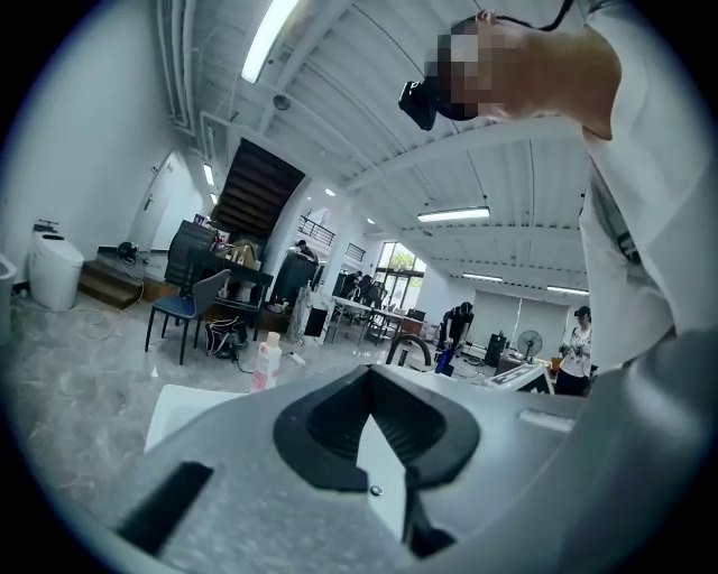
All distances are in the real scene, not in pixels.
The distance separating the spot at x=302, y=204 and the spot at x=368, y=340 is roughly 10.4 feet.
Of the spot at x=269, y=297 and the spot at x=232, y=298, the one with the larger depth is the spot at x=269, y=297.
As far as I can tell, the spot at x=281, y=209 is 11.1 feet from the camera.
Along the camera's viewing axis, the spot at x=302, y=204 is 8.9 feet out.
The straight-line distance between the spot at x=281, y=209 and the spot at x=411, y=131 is 9.9 feet.
